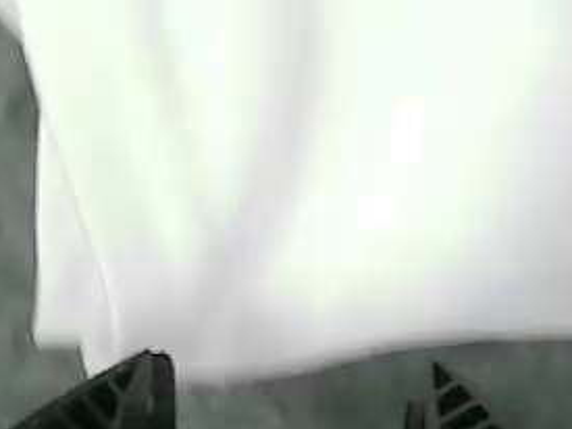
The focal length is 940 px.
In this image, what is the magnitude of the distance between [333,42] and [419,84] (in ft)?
0.055

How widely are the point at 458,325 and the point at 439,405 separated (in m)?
0.062

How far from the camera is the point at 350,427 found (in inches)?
7.26

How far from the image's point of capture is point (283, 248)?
169 mm

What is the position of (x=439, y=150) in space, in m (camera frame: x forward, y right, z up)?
(0.167, 0.027, 0.011)

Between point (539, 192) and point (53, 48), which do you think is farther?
point (539, 192)

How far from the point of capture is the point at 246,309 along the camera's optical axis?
172 mm

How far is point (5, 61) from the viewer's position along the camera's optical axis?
0.151 meters

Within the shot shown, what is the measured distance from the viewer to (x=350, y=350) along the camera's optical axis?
17.9 cm

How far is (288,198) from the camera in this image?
166 millimetres

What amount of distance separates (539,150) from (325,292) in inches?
1.81

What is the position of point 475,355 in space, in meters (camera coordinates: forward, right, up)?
(0.183, 0.037, -0.027)

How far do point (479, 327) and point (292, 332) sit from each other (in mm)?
36

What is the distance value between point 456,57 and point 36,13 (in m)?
0.070

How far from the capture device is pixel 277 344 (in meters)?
0.176

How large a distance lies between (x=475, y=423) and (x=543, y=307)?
0.071 meters

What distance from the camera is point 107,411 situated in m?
0.120

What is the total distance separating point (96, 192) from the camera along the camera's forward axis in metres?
0.160

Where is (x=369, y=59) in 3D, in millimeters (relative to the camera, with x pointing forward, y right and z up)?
(159, 14, 26)
